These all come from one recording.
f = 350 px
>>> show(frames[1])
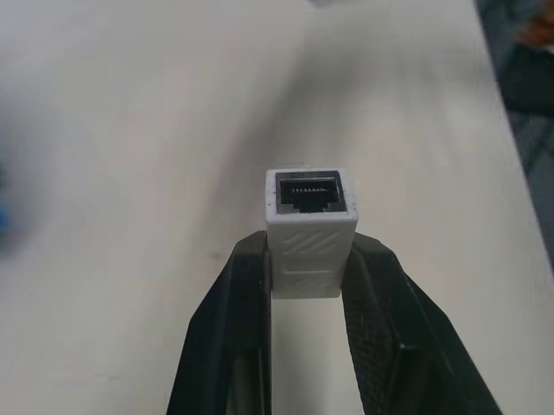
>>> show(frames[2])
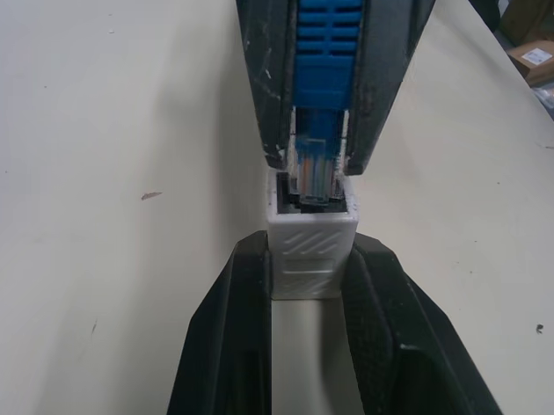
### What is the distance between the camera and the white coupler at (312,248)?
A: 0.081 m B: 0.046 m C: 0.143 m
A

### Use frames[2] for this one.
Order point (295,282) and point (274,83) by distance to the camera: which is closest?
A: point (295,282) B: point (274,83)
B

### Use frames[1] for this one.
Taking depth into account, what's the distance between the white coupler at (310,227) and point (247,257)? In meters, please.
0.016 m

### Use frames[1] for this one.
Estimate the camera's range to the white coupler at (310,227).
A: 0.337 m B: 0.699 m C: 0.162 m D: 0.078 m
D

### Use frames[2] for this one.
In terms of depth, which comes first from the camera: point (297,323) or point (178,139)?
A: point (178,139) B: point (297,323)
B

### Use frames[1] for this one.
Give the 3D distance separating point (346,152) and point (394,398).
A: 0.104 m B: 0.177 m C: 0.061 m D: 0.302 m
B

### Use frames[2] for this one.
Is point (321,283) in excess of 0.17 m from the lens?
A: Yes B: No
B

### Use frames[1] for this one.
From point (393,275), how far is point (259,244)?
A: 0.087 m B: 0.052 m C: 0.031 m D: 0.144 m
C

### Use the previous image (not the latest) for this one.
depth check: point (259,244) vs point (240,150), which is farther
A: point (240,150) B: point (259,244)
A

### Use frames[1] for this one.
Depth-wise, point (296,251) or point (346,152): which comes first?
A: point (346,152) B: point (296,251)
B

